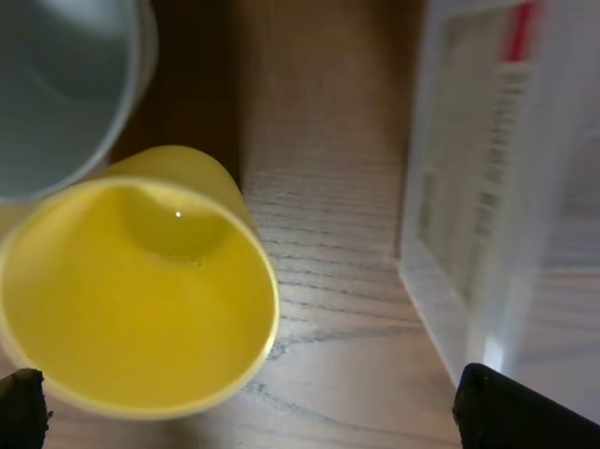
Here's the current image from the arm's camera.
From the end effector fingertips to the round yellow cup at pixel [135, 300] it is 0.086 m.
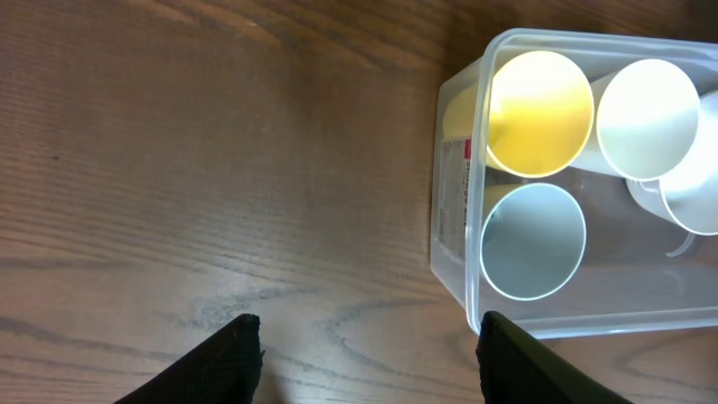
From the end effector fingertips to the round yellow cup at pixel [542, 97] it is 0.235 m.
